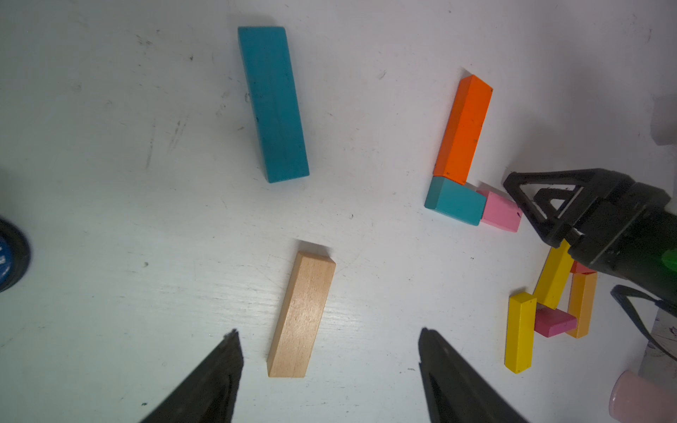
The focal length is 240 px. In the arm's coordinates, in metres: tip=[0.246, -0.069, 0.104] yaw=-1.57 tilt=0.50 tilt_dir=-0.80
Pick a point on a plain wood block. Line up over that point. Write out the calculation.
Plain wood block: pixel (311, 278)
Where the gripper would land: (292, 266)
Offset right in the image ~ 0.012 m
Offset up in the image ~ -0.009 m
Image right, in the arm's axes = (cos(yaw), sin(yaw)) = (cos(-1.57), sin(-1.57)) = (0.001, -1.000)
Image up, in the arm's axes = (-sin(yaw), cos(yaw)) = (1.000, 0.001)
Move = offset right * image right + offset up * image up = 0.012 * (0.001, -1.000) + (-0.009) * (1.000, 0.001) = (-0.009, -0.012) m
Target = tip + move = (0.246, -0.069) + (-0.009, -0.012) = (0.237, -0.081) m
Length of the move = sqrt((-0.009)**2 + (-0.012)**2) = 0.015 m
Lined up to begin with (within 0.02 m)? 0.015 < 0.02, so yes
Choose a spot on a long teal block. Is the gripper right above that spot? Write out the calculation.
Long teal block: pixel (264, 47)
Where the gripper would land: (292, 266)
Offset right in the image ~ -0.016 m
Offset up in the image ~ 0.136 m
Image right, in the arm's axes = (cos(yaw), sin(yaw)) = (cos(-1.57), sin(-1.57)) = (0.001, -1.000)
Image up, in the arm's axes = (-sin(yaw), cos(yaw)) = (1.000, 0.001)
Move = offset right * image right + offset up * image up = -0.016 * (0.001, -1.000) + 0.136 * (1.000, 0.001) = (0.136, 0.016) m
Target = tip + move = (0.246, -0.069) + (0.136, 0.016) = (0.382, -0.053) m
Length of the move = sqrt(0.136**2 + 0.016**2) = 0.137 m
Lined up (within 0.02 m)? 0.137 >= 0.02, so no
